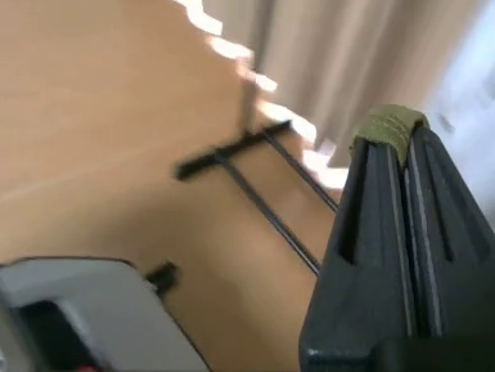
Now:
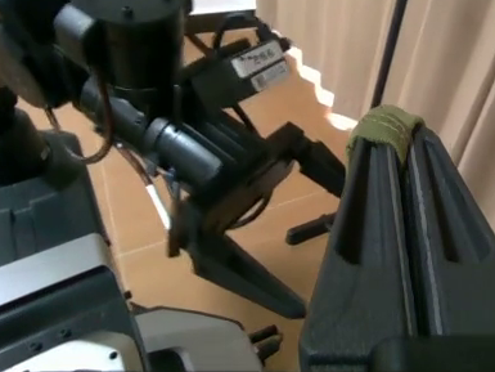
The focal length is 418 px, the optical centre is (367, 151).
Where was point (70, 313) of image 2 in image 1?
out of view
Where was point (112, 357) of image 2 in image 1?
out of view
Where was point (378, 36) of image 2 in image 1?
out of view
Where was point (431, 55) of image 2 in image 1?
out of view
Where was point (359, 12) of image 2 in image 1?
out of view
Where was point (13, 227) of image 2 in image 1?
out of view
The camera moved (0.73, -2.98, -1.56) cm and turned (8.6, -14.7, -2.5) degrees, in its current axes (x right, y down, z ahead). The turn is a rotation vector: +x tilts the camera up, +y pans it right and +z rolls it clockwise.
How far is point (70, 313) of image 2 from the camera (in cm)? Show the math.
In image 1: out of view, so can't triangulate
Depth by eye ≈ 42.8 cm
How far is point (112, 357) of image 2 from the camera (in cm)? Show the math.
In image 1: out of view, so can't triangulate
Depth by eye ≈ 39.8 cm
